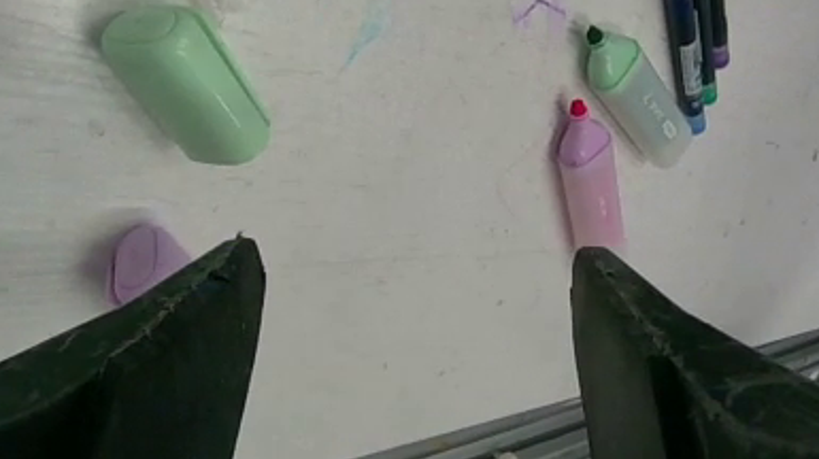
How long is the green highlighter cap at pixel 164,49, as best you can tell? 4.2 centimeters
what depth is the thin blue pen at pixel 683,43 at 33.4 centimeters
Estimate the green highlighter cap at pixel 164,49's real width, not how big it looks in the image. 2.3 centimeters
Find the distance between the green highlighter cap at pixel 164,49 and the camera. 17.3 centimeters
